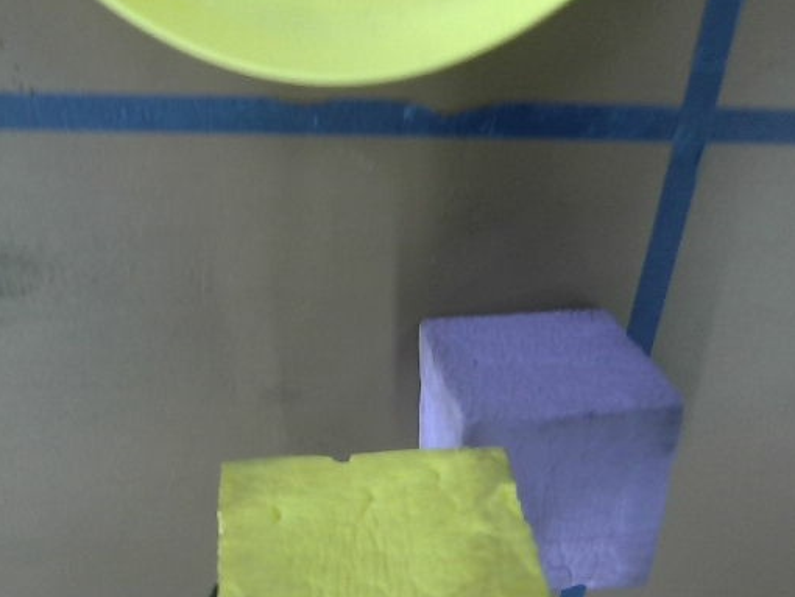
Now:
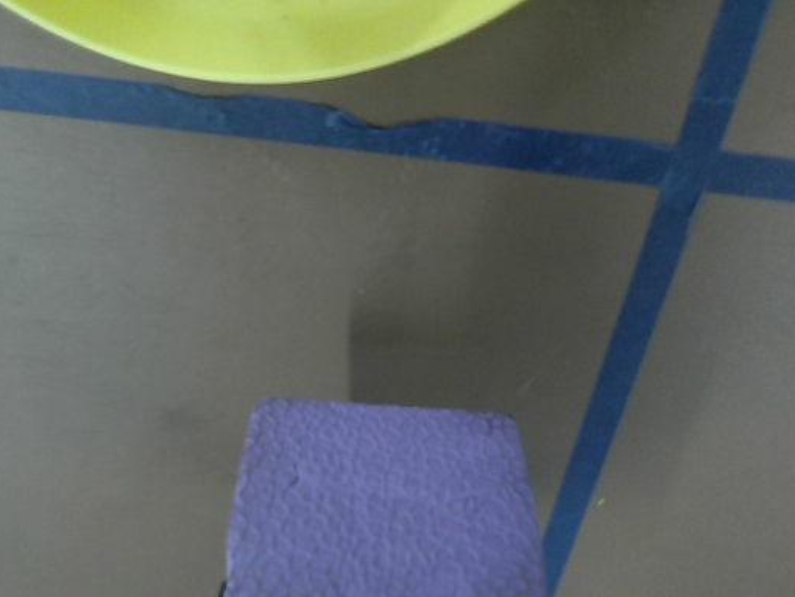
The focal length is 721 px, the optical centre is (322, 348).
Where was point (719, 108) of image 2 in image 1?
[713, 74]
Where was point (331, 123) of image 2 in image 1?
[407, 116]
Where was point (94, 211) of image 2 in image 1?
[205, 213]
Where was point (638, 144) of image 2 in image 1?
[653, 109]
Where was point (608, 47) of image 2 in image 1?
[625, 34]
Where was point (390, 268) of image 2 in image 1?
[459, 235]
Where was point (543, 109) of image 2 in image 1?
[577, 88]
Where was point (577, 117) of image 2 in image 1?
[604, 92]
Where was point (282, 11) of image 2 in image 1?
[373, 26]
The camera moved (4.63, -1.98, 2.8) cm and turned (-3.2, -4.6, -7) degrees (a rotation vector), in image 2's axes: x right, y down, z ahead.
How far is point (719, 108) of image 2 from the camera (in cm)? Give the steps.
Match in image 1: (713, 74)
Lens distortion: small
Without the rotation = (713, 74) rotated by (3.2, 4.6, 7) degrees = (837, 69)
Disparity in x = 837 - 719 = 118 px
Pixels from centre = 837 - 322 = 515 px
Depth = (focal length * move right - pixels from centre * move ahead) / disparity = (721 * 4.63 - 515 * 2.8) / 118 = (3338.23 - 1442) / 118 = 1896.23 / 118 = 16.1 cm
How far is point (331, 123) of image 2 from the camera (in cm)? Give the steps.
Match in image 1: (407, 116)
Lens distortion: small
Without the rotation = (407, 116) rotated by (3.2, 4.6, 7) degrees = (500, 83)
Disparity in x = 500 - 331 = 169 px
Pixels from centre = 500 - 322 = 178 px
Depth = (focal length * move right - pixels from centre * move ahead) / disparity = (721 * 4.63 - 178 * 2.8) / 169 = (3338.23 - 498.4) / 169 = 2839.83 / 169 = 16.8 cm
